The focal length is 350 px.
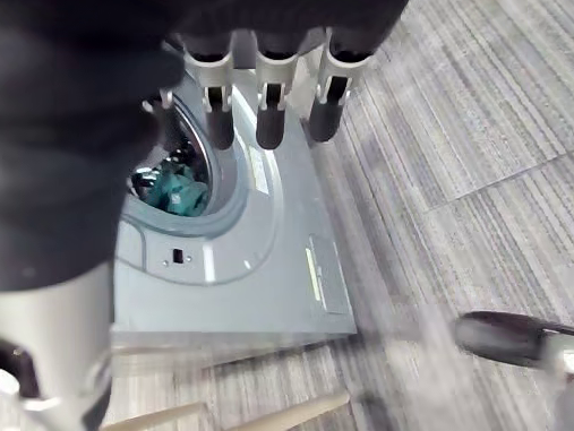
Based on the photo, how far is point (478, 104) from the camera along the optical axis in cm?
62.6

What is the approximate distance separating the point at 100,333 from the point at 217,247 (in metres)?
0.36

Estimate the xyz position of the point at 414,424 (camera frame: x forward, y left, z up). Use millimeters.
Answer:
(573, -200, -330)

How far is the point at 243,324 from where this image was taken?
398 mm

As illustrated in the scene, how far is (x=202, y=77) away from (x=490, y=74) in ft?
2.10

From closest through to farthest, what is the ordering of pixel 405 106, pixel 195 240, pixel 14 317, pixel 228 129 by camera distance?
1. pixel 14 317
2. pixel 228 129
3. pixel 195 240
4. pixel 405 106

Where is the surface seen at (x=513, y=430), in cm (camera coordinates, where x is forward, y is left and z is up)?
(49.2, -30.2, -28.8)

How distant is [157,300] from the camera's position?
32.7 cm

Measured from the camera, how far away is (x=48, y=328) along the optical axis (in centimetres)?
6.3

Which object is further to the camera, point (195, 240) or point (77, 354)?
point (195, 240)

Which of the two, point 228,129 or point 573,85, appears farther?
point 573,85

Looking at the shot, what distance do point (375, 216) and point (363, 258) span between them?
82mm

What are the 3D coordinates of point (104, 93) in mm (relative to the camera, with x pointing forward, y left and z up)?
(51, 27, 18)

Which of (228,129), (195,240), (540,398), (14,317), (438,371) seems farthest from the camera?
(438,371)

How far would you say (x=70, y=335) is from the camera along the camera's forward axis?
67 millimetres

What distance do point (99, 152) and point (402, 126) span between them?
27.82 inches

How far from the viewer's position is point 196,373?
0.89 m

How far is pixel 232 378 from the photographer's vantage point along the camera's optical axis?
813 mm

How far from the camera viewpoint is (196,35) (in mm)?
77

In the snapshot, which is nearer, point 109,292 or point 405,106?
point 109,292

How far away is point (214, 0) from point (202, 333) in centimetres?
33.7

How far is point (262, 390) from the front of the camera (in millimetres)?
752

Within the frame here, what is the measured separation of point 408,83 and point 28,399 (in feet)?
2.51
